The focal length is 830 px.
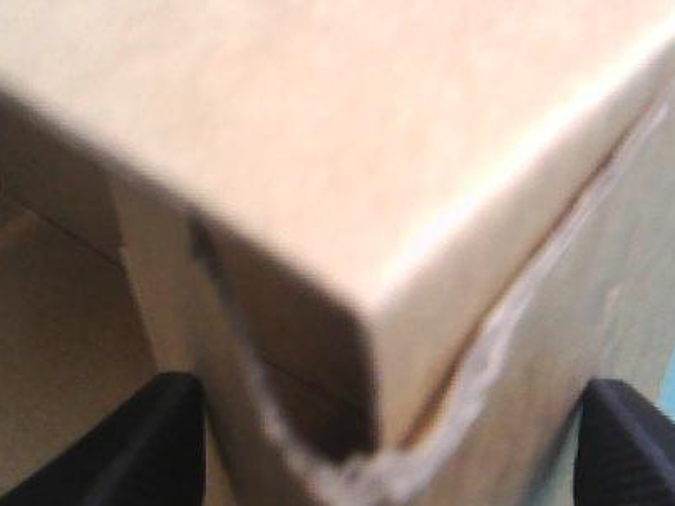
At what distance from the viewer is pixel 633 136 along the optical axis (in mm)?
94

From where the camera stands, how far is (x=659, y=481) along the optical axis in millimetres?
91

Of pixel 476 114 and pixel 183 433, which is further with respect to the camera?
pixel 183 433

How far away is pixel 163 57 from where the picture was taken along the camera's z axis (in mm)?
98

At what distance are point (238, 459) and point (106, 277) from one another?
20.7 centimetres

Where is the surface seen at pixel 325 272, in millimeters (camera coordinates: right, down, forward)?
(-1, 2, 73)

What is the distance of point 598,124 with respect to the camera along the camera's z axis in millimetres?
88

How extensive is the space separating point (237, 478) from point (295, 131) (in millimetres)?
58

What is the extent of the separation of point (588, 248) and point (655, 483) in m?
0.027

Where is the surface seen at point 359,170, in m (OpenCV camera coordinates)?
(0.002, -0.008, 0.081)

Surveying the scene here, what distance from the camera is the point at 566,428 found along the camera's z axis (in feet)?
0.416

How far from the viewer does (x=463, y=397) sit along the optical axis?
3.37 inches

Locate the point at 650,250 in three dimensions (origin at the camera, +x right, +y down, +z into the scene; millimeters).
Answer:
(46, 0, 121)

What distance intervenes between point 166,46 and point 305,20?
17 millimetres

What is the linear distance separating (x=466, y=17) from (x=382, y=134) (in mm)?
24

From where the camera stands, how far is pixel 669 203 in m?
0.117

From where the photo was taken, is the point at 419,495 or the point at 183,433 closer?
the point at 419,495

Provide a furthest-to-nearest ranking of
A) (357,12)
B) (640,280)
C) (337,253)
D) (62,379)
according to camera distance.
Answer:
(62,379)
(640,280)
(357,12)
(337,253)

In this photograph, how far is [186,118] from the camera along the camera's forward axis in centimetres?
8.9

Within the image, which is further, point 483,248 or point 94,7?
point 94,7

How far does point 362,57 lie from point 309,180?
0.069 ft

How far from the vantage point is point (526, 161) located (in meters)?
0.081

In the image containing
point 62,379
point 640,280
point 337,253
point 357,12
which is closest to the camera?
point 337,253
